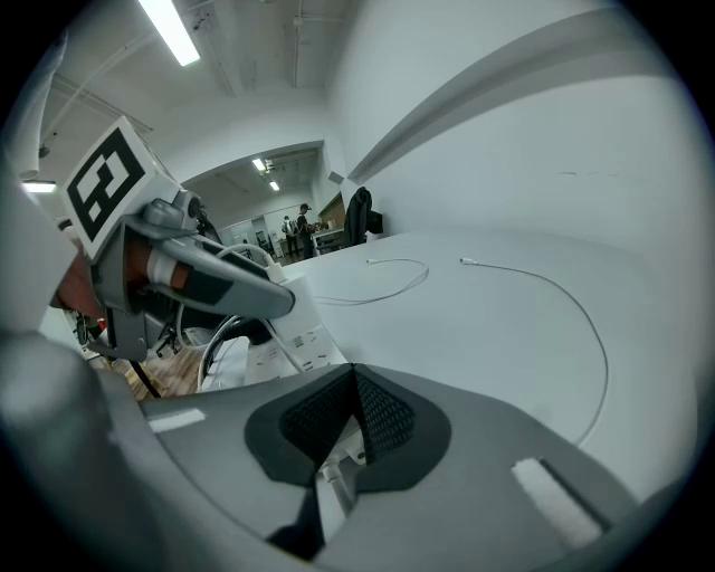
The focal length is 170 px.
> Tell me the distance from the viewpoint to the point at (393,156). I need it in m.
1.289 meters.
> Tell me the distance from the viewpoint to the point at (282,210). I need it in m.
4.652 meters.
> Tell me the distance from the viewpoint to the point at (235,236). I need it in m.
4.466 meters.
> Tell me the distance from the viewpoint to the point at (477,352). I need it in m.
0.136 meters.
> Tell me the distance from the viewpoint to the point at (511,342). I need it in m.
0.131 meters.
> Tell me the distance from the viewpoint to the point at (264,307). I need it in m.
0.115 meters.
